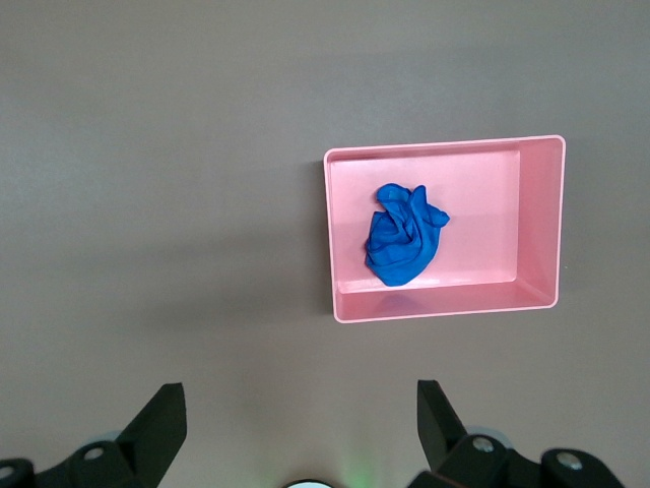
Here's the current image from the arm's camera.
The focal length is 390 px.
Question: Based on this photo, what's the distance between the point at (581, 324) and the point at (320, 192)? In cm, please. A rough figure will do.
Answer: 49 centimetres

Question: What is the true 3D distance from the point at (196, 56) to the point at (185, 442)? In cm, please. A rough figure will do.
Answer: 64 centimetres

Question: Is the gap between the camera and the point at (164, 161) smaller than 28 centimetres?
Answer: No

